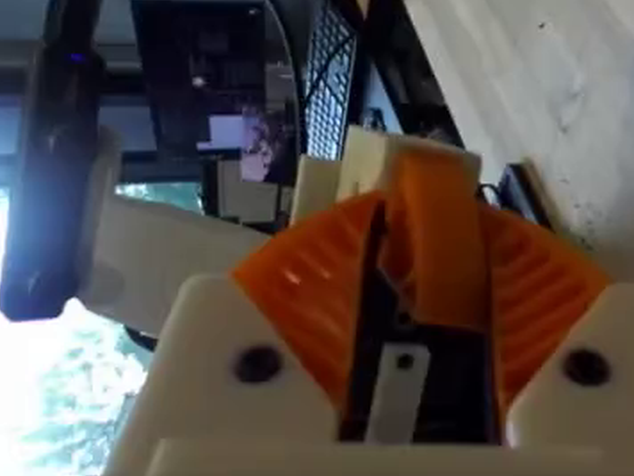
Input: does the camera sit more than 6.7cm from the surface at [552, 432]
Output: Yes
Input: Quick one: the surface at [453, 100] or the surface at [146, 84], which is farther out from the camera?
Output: The surface at [146, 84]
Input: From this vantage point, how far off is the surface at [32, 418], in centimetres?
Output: About 346.8cm
